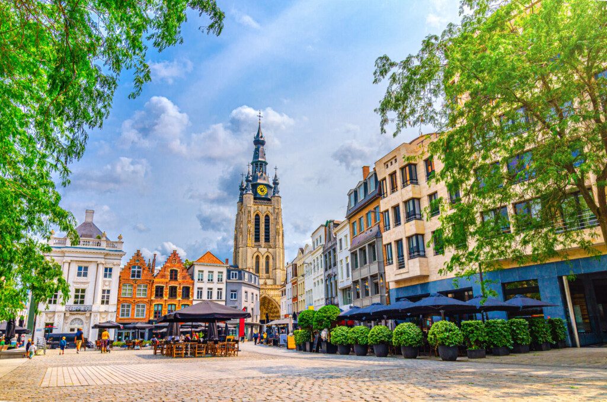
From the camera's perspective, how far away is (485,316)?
24844 millimetres

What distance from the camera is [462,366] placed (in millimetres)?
12992

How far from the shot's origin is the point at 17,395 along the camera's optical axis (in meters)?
8.79

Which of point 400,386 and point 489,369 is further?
point 489,369

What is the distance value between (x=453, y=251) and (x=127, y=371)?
19.9 meters

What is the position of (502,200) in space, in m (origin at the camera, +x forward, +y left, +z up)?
(12.55, -5.86, 0.03)

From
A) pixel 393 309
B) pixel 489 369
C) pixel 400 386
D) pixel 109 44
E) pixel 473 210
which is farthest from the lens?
pixel 393 309

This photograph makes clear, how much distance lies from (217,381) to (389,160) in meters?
26.1

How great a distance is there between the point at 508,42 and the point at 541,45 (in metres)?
0.79

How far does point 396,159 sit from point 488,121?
19.9 metres

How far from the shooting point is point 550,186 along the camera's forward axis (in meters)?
12.6

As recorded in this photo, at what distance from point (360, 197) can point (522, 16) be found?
2784 cm

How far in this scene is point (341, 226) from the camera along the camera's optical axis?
145 feet

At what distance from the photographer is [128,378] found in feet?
38.7

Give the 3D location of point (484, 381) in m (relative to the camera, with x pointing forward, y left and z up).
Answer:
(9.11, -3.87, -3.86)

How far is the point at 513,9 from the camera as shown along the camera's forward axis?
40.7 feet

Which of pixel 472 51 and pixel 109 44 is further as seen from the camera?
pixel 472 51

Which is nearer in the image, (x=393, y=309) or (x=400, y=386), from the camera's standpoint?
(x=400, y=386)

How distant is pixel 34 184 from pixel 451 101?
12.1 metres

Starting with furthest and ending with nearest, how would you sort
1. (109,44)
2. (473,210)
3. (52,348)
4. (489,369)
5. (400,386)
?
(52,348), (473,210), (489,369), (400,386), (109,44)

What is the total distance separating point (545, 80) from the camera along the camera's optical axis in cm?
1162

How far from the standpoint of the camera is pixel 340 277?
43.1 m

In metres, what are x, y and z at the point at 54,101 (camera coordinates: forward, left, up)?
(6.64, 3.87, 1.56)
